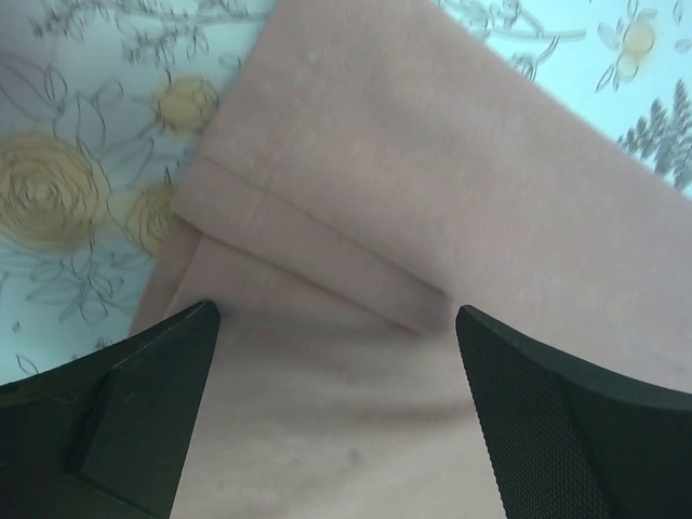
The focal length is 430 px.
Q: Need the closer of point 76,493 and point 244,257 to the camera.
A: Point 76,493
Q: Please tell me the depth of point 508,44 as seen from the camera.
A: 15.0 cm
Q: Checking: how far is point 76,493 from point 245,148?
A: 10.8 cm
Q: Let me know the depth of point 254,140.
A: 14.4 cm
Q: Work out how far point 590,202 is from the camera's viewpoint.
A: 16.8 cm
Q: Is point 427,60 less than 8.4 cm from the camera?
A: Nope
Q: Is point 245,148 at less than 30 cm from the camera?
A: Yep
